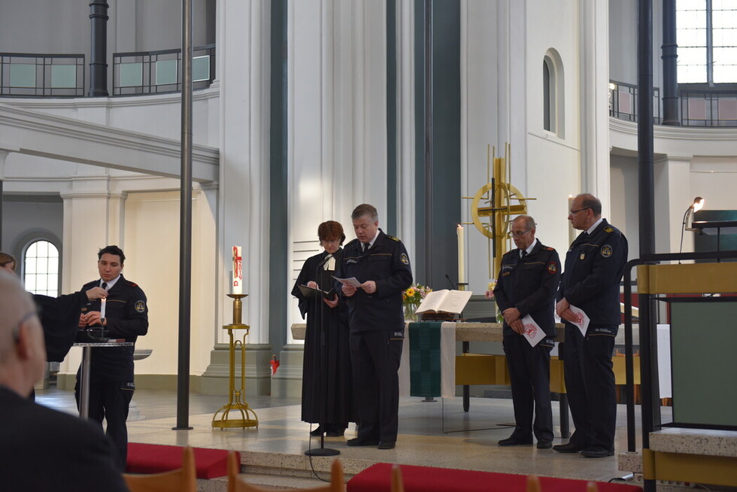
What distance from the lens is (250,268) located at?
11.7 metres

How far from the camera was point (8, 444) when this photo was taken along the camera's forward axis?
1.40 meters

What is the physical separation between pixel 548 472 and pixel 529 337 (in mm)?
1133

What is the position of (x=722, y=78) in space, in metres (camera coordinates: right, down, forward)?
(7.51, -3.55, 19.06)

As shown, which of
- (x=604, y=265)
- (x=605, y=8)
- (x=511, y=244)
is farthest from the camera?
(x=605, y=8)

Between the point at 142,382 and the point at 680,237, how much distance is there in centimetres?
1083

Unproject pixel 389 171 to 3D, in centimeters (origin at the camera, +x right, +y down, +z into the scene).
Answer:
(28, -96, 1164)

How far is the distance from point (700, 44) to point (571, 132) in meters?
7.59

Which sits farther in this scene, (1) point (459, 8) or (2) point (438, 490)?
(1) point (459, 8)

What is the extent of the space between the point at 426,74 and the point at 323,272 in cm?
539

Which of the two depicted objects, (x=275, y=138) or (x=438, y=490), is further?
(x=275, y=138)

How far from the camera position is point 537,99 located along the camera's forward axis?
11984 mm

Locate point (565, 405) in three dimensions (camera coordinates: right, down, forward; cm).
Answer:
(141, 114, 643)

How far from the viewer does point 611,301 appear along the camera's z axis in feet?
17.9

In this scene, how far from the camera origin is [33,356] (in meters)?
1.45

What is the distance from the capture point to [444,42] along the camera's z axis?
11.6m

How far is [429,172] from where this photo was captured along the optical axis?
10703mm

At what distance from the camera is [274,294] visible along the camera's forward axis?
1168cm

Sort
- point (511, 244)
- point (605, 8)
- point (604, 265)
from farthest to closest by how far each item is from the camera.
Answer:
point (605, 8) → point (511, 244) → point (604, 265)

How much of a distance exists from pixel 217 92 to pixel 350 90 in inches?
117

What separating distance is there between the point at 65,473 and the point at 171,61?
44.8 ft

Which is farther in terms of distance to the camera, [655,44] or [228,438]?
[655,44]

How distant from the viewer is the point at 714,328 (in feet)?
13.7
